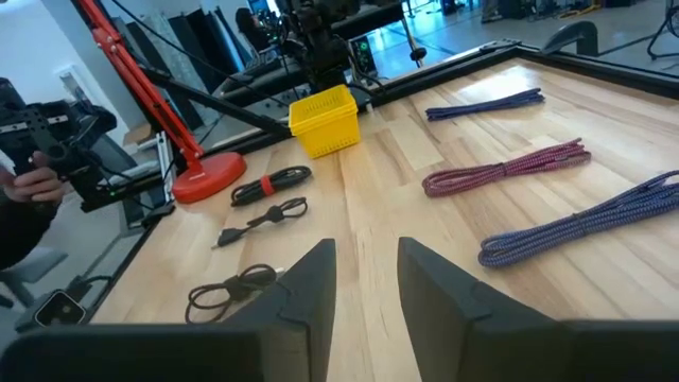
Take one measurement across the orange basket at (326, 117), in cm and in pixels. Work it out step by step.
Physical size ≈ 10.8 cm
Edges: (293, 134), (357, 110)
Size in pixels = sqrt((357 - 293)^2 + (134 - 110)^2) = 68 px
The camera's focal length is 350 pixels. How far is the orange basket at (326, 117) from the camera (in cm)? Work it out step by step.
Depth = focal length * physical size / size in pixels = 350 * 10.8 / 68 = 55.6 cm
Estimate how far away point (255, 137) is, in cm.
77.2
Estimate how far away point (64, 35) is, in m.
4.55
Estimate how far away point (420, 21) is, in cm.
510.0
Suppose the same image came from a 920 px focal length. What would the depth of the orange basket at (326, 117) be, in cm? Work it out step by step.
Depth = focal length * physical size / size in pixels = 920 * 10.8 / 68 = 146.1 cm
